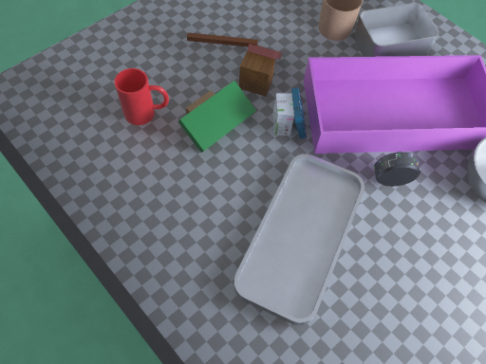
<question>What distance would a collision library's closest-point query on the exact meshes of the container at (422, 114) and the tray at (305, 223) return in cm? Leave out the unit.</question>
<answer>2.1</answer>
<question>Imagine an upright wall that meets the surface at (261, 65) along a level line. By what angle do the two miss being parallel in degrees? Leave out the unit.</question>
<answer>90</answer>
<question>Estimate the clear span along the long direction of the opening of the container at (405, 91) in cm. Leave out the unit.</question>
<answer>37.8</answer>
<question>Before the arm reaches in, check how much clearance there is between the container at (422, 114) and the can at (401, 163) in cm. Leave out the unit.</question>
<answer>5.0</answer>
